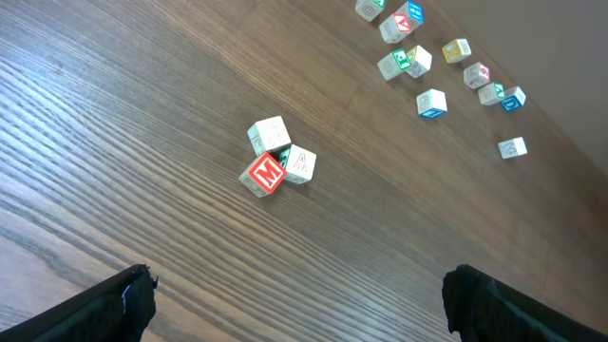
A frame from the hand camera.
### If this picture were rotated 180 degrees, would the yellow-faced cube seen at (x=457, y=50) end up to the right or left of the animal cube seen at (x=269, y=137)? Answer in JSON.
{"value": "left"}

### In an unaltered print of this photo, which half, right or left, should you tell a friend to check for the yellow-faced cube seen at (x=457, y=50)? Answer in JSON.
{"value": "right"}

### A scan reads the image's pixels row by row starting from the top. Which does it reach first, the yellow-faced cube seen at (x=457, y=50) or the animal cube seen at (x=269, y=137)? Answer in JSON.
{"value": "the yellow-faced cube"}

